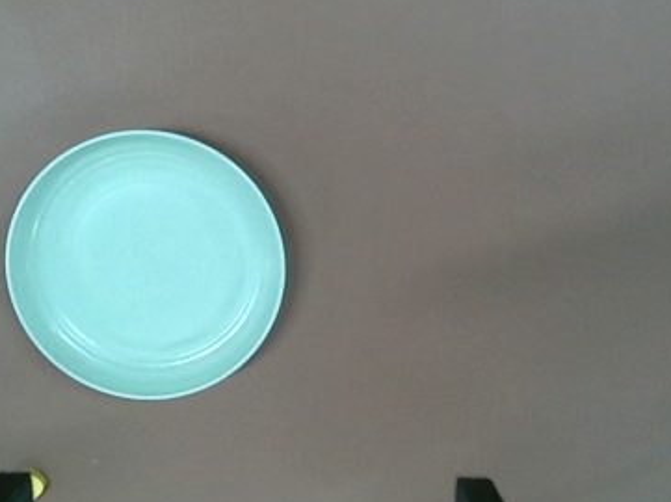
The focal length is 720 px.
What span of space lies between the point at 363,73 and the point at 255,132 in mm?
88

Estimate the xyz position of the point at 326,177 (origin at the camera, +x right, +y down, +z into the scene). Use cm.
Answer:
(-0.8, -5.4, 52.7)

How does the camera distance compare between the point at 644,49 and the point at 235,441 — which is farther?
the point at 235,441

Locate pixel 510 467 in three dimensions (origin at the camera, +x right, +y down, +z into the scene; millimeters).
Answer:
(141, 175, 594)

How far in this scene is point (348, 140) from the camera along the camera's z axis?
1.712ft

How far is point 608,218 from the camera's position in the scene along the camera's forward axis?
0.55 m

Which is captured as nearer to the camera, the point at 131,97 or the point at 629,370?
the point at 131,97

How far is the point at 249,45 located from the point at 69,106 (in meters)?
0.14

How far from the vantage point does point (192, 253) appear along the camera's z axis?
1.736 ft

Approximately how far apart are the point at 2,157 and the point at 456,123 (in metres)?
0.33

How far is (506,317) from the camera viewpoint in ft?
1.85

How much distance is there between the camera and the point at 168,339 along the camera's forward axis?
21.38 inches

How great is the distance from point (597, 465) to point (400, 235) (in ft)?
0.84

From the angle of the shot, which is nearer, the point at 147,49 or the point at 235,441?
the point at 147,49

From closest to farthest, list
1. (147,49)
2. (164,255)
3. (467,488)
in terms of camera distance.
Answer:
(467,488) < (147,49) < (164,255)

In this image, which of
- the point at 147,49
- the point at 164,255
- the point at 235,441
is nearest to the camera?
the point at 147,49

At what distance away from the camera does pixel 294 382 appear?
563mm

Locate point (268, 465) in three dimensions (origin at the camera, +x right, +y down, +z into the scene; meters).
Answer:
(-0.054, 0.172, 0.578)

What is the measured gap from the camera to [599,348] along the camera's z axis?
1.886 feet

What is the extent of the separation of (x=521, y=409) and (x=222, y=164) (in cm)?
30.5

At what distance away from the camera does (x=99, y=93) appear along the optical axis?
50.0cm

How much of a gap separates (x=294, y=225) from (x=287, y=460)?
19.1 cm

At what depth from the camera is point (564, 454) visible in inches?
23.41
